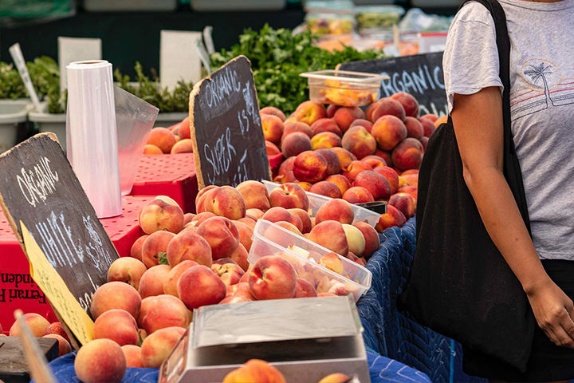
how wide would u say the white plastic bag roll at [93, 133] is
[A] 9 centimetres
[B] 5 centimetres
[A] 9 centimetres
How far does the plastic clamshell container at [308, 264] extend at its longest?
[A] 6 centimetres
[B] 11 centimetres
[C] 21 centimetres
[D] 3 centimetres
[C] 21 centimetres
How far should the jaws open to grab the red peach at [272, 278]?
[A] 5 centimetres
[B] 7 centimetres
[C] 10 centimetres
[B] 7 centimetres
Length of the peach at [115, 298] (longest side)?
[A] 7 centimetres
[B] 12 centimetres
[A] 7 centimetres
The white plastic bag roll at [93, 133]: how long?
[A] 16 centimetres
[B] 28 centimetres
[C] 51 centimetres
[D] 91 centimetres
[B] 28 centimetres
Which has the larger distance to the camera, the red peach at [272, 278] or the white plastic bag roll at [93, 133]?
[A] the red peach
[B] the white plastic bag roll
[B] the white plastic bag roll
